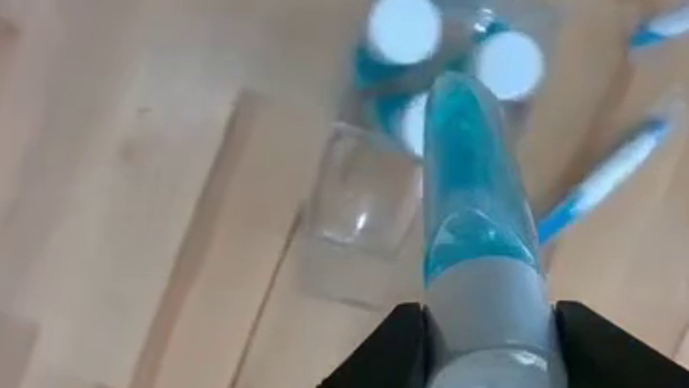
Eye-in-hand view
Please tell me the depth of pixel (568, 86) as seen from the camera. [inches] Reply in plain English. I'd say 11.9 inches.
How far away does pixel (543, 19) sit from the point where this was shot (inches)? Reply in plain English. 11.7 inches or so.
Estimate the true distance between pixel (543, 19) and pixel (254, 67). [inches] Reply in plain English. They're about 5.5 inches apart.
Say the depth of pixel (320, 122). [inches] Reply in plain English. Close to 11.7 inches.
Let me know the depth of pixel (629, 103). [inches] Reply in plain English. It's 12.1 inches away.
